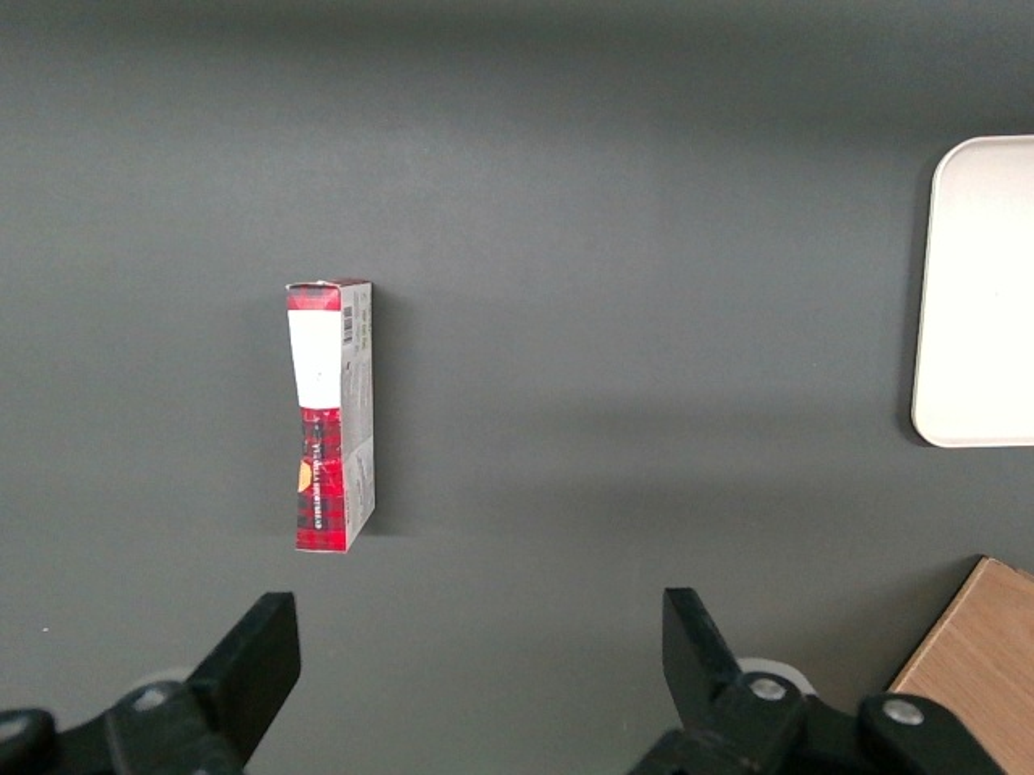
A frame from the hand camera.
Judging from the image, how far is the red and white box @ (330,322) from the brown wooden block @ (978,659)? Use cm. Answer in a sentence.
The 3D distance between the red and white box @ (330,322) and the brown wooden block @ (978,659) comes to 60.9 cm.
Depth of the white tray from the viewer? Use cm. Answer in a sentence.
Looking through the camera, the white tray is about 55.0 cm away.
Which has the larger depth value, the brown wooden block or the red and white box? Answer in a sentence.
Of the brown wooden block and the red and white box, the more remote from the camera is the brown wooden block.
